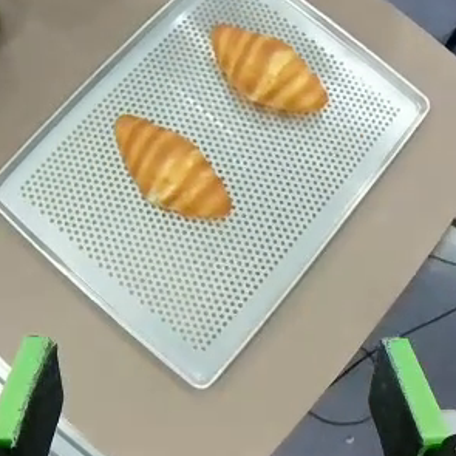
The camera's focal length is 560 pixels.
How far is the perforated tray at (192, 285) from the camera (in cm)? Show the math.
Real span ≈ 30.6 cm
Edges: (102, 68), (319, 250)
Span in the image = √((319 - 102)² + (250 - 68)²) = 283 px
Depth = focal length · real span / span in the image = 560 · 30.6 / 283 = 60.6 cm
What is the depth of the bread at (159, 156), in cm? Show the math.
Real span ≈ 12.9 cm
Edges: (131, 115), (202, 217)
Span in the image = √((202 - 131)² + (217 - 115)²) = 124 px
Depth = focal length · real span / span in the image = 560 · 12.9 / 124 = 58.3 cm
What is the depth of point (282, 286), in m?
0.561
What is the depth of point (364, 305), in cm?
56.4
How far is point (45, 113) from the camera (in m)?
0.592
